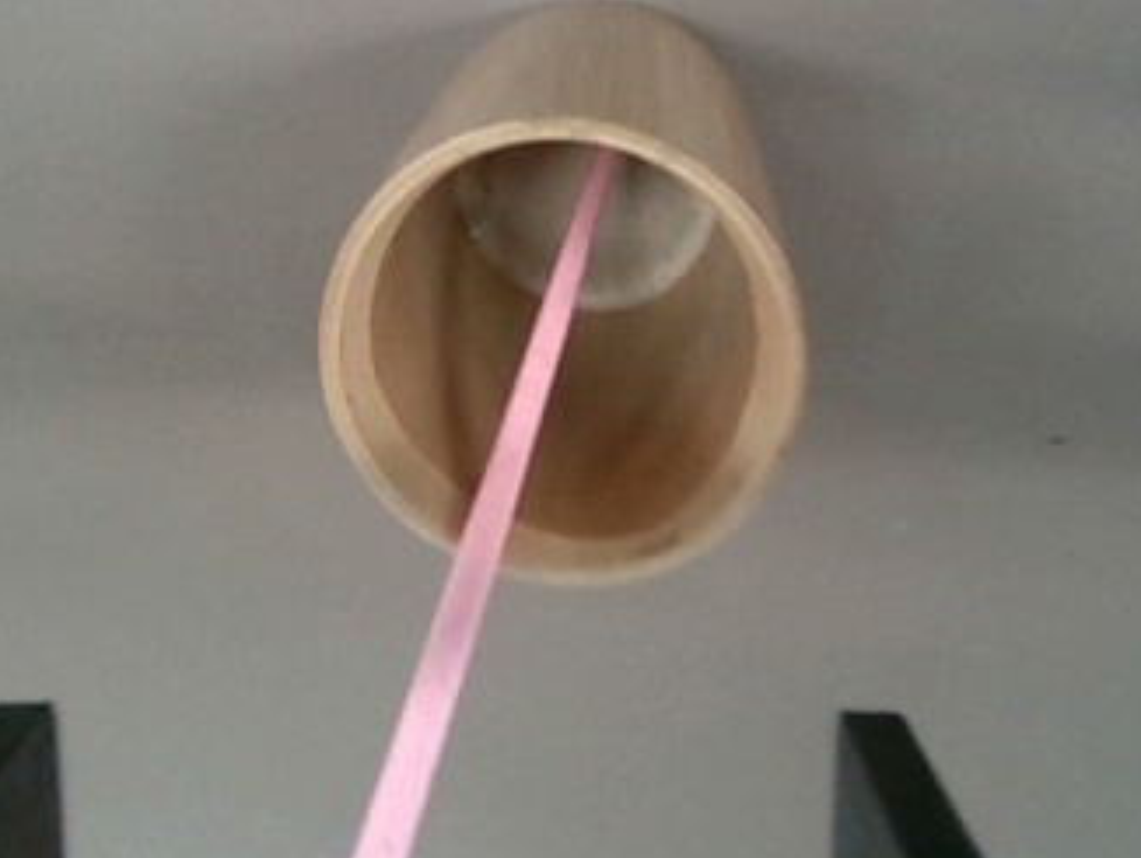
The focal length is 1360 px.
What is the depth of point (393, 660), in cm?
39.2
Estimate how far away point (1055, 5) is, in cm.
31.9
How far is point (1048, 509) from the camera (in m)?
0.364
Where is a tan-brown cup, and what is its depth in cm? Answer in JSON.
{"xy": [484, 239], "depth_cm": 33.5}
